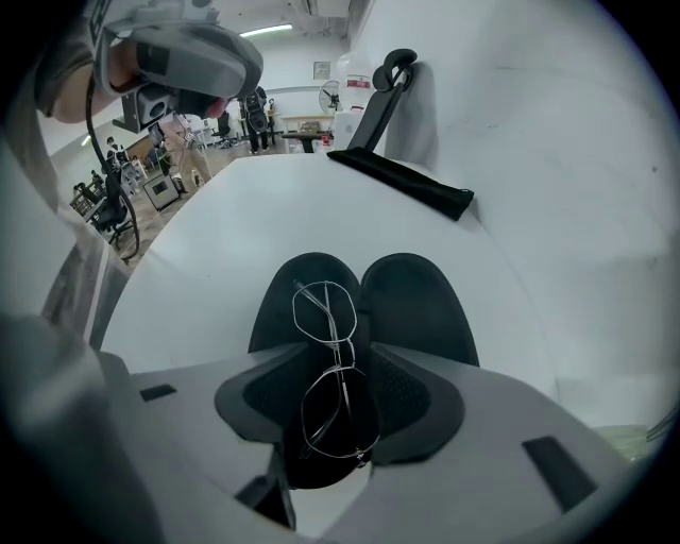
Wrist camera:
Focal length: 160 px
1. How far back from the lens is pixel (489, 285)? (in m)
It's 0.179 m away.
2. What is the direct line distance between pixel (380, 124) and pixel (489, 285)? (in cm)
About 54.4 cm apart.
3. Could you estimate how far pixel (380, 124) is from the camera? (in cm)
40.6 cm or so.
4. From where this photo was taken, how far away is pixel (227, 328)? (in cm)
That's 12.2 cm.
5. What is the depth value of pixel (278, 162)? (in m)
Its depth is about 0.359 m.
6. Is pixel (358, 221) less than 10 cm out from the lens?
Nope
